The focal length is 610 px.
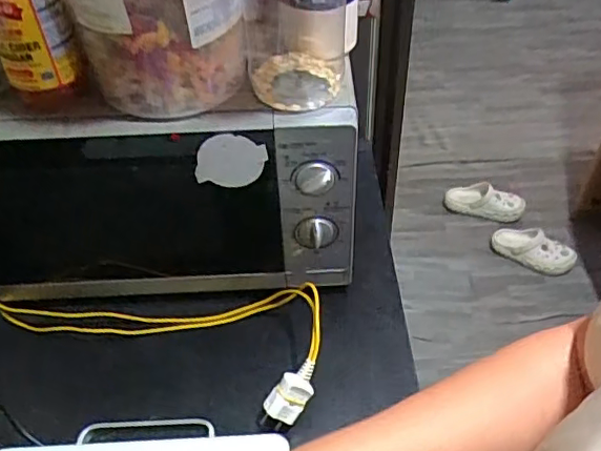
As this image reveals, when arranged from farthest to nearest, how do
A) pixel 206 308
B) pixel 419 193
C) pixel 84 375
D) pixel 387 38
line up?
pixel 419 193, pixel 387 38, pixel 206 308, pixel 84 375

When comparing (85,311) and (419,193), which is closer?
(85,311)

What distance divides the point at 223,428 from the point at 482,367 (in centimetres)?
32.0

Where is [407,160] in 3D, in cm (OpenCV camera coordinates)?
(36.8, -21.6, 211.2)

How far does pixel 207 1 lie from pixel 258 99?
4.06 inches

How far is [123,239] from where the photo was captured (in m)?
0.690

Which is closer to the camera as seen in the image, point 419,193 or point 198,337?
point 198,337

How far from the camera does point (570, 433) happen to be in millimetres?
257

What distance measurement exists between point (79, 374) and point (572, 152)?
6.542 feet

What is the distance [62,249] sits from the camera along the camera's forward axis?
697 millimetres

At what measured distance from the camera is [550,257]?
5.534 ft

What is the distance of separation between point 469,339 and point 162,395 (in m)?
1.173

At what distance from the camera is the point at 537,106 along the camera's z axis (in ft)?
7.431

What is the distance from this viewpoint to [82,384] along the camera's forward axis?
66.2 cm

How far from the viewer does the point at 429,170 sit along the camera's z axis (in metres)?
2.100

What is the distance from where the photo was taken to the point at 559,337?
40.9 cm

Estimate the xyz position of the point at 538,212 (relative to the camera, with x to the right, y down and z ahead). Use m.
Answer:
(0.734, -0.034, 1.857)

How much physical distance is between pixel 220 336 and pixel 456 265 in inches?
48.13

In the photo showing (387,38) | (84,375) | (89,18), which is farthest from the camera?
(387,38)

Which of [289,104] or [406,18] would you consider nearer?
[289,104]

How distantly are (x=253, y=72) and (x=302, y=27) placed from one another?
0.063 m

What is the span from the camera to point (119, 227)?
26.71 inches

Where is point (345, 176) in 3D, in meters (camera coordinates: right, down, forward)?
(0.046, -0.048, 0.622)
